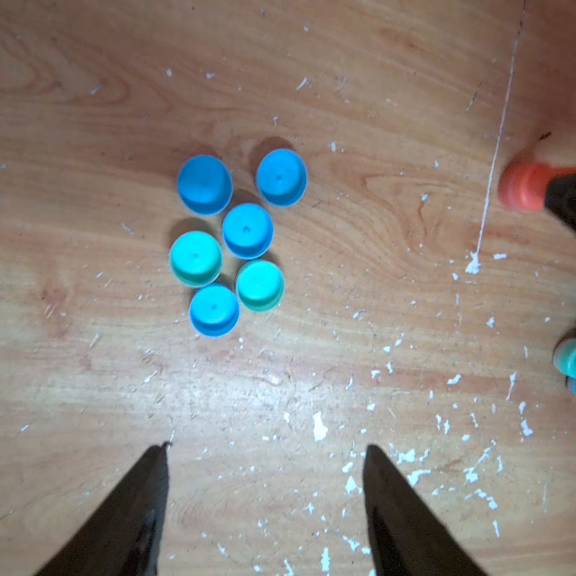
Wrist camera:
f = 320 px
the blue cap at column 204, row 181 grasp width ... 2.6 cm
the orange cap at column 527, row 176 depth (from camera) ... 18.9 cm
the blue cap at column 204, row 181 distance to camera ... 15.7 cm
